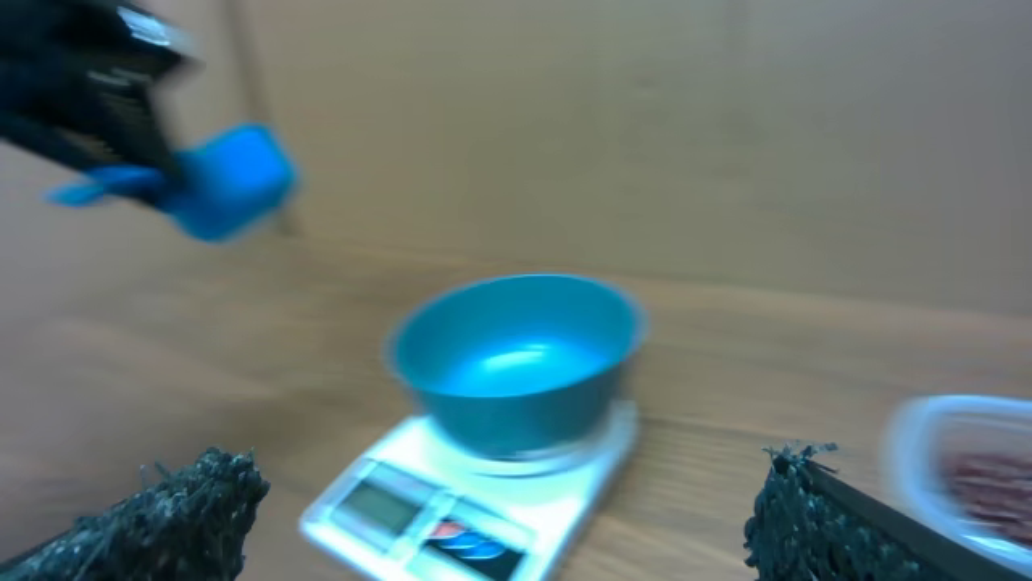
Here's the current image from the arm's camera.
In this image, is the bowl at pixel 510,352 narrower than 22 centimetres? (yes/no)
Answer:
Yes
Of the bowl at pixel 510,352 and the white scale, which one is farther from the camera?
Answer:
bowl
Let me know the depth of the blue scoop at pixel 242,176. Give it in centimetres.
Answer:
32.8
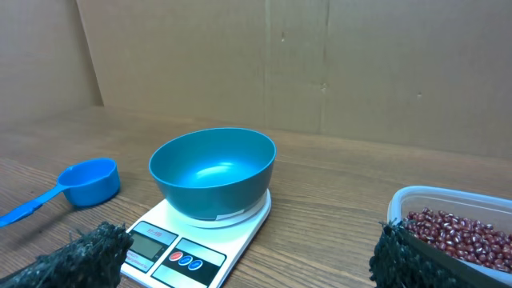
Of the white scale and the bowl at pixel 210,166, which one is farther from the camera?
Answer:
bowl
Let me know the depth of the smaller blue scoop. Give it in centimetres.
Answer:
39.8
